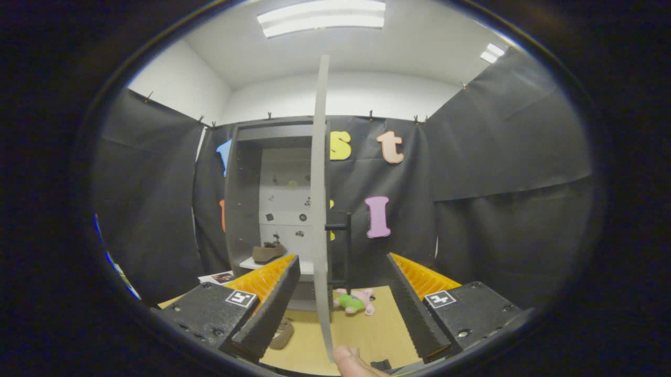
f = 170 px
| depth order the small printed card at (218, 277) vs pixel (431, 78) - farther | pixel (431, 78) |
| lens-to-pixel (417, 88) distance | 129cm |
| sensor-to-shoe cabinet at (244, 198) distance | 64cm |
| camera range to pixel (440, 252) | 90cm |
